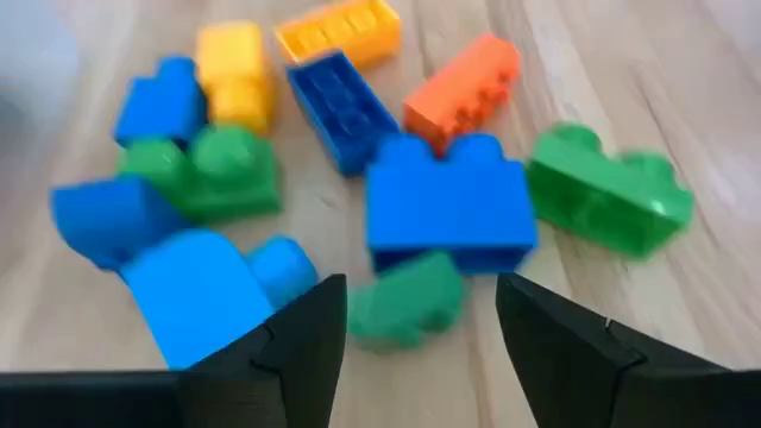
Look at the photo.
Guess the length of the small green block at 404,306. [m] About 0.046 m, I think.
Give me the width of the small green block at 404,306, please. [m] It's about 0.029 m across.
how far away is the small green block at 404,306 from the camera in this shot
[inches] Maybe 5.6 in.
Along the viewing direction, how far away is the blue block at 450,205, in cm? It's about 15.8 cm away.
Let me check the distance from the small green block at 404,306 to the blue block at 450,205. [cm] roughly 4.5 cm
